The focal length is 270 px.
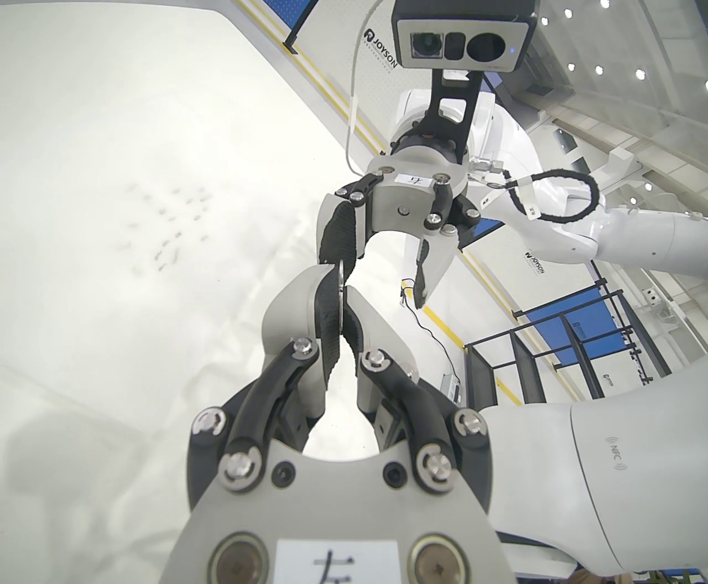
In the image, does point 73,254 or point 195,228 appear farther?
point 195,228

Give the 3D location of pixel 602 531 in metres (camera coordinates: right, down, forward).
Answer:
(0.299, 0.277, 0.264)

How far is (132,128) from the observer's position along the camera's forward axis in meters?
0.238

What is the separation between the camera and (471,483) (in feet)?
0.204

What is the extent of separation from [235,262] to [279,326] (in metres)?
0.197

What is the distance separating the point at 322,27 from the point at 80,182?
3207 millimetres

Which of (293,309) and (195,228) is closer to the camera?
(293,309)

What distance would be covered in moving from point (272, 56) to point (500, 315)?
12.261 feet

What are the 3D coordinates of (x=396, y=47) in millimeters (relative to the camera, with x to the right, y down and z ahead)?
(27, -129, 133)

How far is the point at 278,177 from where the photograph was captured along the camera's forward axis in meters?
0.371

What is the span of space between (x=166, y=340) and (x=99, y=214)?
109 mm

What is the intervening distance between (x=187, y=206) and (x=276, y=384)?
0.792 ft

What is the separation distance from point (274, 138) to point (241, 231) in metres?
0.212

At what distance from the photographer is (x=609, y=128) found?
416.7 centimetres

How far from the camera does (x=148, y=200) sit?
22.3 centimetres

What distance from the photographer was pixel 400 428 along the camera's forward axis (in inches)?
2.92

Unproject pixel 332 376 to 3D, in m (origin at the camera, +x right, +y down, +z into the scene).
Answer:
(-0.014, 0.096, 0.299)

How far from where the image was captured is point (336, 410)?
28.5 centimetres

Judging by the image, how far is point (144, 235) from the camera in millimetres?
209

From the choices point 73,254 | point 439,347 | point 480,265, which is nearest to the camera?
point 73,254

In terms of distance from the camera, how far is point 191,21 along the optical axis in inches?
14.79

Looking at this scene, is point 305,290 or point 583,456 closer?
point 305,290

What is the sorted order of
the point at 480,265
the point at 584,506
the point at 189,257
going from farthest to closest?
the point at 480,265
the point at 584,506
the point at 189,257
